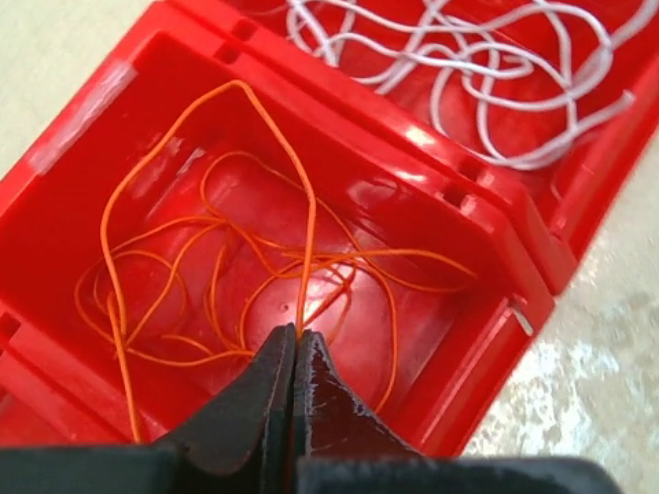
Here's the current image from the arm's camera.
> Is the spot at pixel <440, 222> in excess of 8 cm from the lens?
yes
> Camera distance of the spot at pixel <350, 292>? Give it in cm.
About 23.7 cm.
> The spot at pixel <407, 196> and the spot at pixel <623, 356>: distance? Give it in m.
Roughly 0.133 m in a straight line.
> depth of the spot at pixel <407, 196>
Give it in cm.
Estimated at 17.6 cm.
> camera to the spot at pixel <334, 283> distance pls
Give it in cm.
23.8 cm, roughly.
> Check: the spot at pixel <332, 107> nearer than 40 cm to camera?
yes
